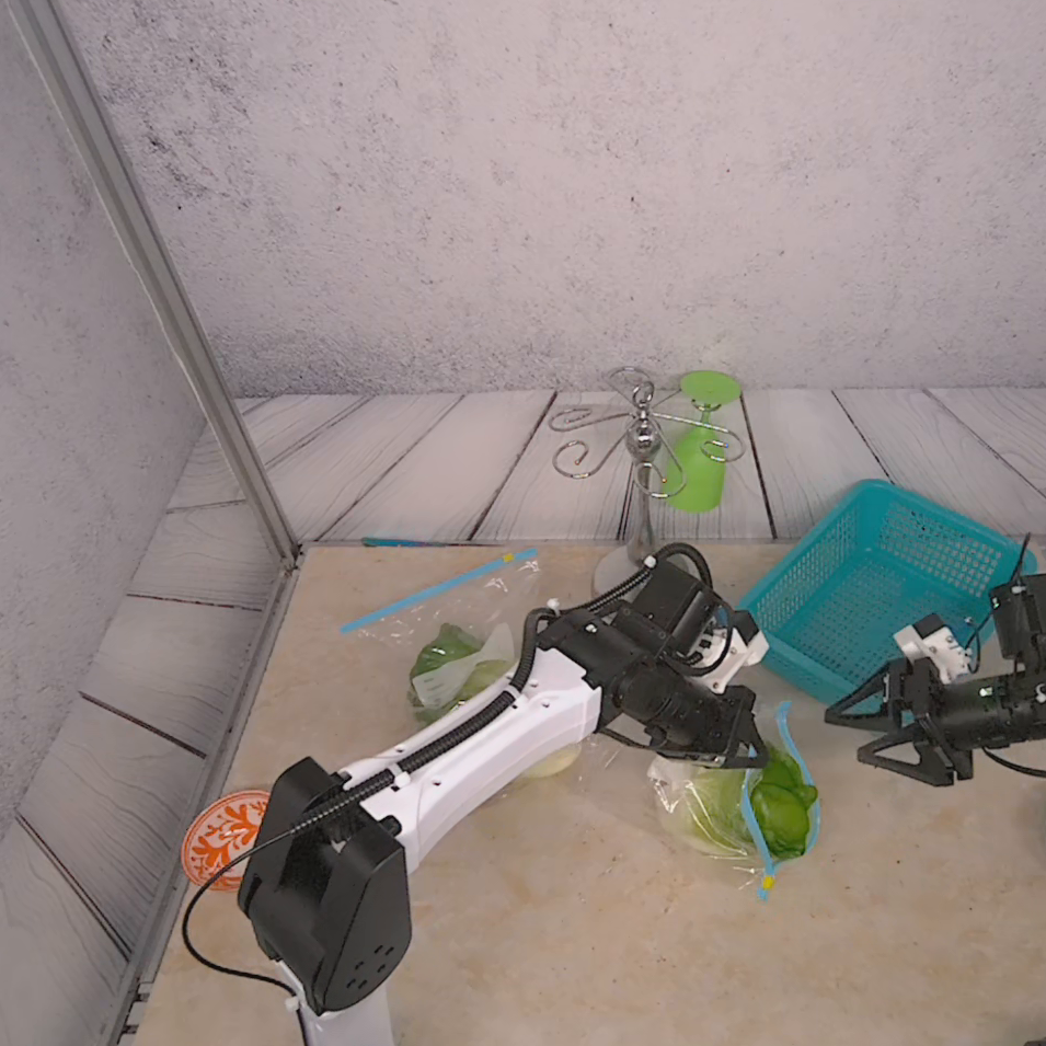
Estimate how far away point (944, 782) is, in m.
0.72
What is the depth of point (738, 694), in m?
0.71
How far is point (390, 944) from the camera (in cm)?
48.9
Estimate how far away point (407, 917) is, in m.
0.49
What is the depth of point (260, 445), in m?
1.14
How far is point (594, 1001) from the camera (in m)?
0.82
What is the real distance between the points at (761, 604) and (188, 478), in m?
0.73
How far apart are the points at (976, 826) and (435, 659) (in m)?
0.65
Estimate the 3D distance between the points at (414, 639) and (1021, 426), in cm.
85.9
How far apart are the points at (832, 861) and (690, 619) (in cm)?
40.6
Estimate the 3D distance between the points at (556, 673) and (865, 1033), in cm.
52.0
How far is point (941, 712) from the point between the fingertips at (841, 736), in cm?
10.7
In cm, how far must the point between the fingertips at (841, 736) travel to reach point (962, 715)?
12.1
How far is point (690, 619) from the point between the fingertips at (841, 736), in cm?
20.4
